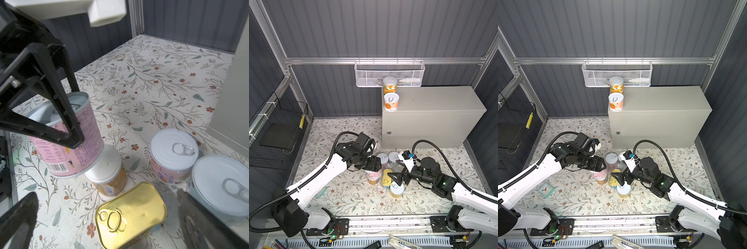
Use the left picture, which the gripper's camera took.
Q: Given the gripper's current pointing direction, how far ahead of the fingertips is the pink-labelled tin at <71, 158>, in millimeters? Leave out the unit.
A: 49
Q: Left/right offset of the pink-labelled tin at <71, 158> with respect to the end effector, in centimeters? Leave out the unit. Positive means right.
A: -3.6
